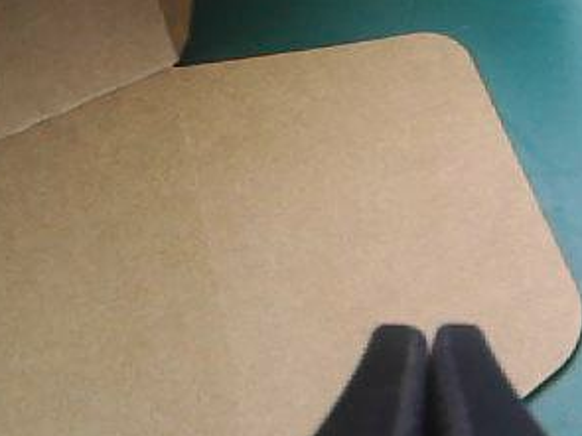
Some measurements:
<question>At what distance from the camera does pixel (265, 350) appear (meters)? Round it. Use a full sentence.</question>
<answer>In camera coordinates, pixel (265, 350) has a depth of 0.29m.</answer>
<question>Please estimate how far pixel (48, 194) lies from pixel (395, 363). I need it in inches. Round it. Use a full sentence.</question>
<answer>The distance of pixel (48, 194) from pixel (395, 363) is about 10in.</answer>
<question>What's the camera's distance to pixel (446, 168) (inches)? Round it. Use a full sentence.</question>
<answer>Relative to the camera, pixel (446, 168) sits at a depth of 12in.</answer>
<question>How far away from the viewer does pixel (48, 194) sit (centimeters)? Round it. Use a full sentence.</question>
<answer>The depth of pixel (48, 194) is 34cm.</answer>
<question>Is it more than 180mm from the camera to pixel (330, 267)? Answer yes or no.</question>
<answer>yes</answer>
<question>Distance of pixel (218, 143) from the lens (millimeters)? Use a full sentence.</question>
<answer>The camera is separated from pixel (218, 143) by 328mm.</answer>
